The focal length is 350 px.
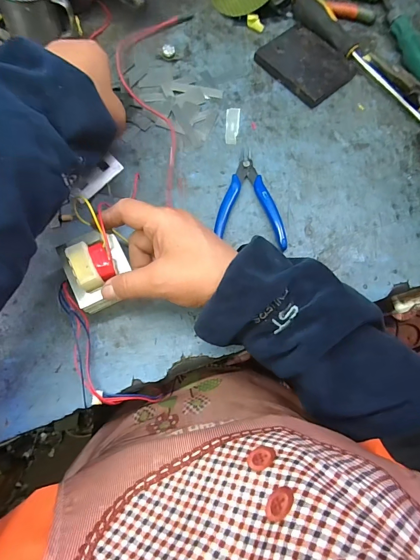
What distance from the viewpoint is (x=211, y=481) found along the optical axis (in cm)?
20.4

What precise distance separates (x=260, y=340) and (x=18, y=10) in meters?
0.466

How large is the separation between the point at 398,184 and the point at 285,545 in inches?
15.44

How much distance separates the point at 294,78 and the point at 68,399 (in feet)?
1.473

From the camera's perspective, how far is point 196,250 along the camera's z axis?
291 mm

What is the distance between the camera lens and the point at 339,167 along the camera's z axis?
413 mm

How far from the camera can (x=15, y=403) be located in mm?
339

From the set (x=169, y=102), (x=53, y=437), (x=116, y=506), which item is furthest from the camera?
(x=53, y=437)

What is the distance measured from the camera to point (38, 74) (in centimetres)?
24.5

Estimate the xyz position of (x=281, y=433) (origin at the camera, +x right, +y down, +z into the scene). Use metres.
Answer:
(0.046, 0.098, 0.221)

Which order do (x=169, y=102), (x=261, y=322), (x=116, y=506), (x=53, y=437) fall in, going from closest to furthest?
(x=116, y=506) < (x=261, y=322) < (x=169, y=102) < (x=53, y=437)

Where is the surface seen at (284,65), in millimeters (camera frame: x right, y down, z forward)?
(93, -269, 434)

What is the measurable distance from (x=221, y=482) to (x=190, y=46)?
19.77 inches

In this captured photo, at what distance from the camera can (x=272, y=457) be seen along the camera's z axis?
0.649 ft

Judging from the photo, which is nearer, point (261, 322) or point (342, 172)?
point (261, 322)

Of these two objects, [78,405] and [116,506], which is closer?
[116,506]

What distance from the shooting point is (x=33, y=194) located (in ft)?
0.820

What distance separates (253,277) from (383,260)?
0.630 ft

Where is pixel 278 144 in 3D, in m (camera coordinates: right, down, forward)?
(0.083, -0.164, 0.420)

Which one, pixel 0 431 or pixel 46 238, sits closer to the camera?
pixel 0 431

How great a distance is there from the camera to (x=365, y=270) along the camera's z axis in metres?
0.380

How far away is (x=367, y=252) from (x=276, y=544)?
311mm

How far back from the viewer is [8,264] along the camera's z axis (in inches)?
9.73
